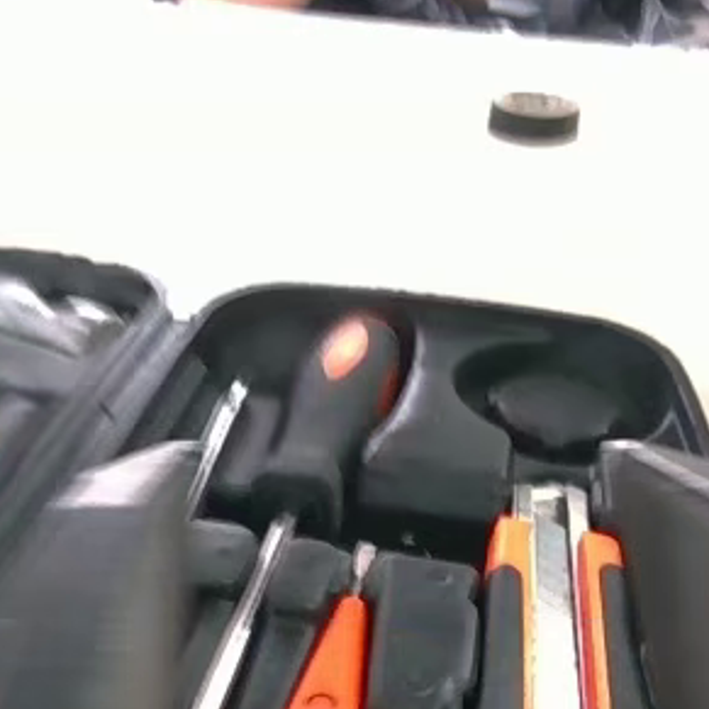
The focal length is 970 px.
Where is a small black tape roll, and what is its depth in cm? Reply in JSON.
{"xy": [527, 118], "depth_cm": 51.5}
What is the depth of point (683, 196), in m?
0.450
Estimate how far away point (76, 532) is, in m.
0.087
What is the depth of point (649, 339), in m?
0.270
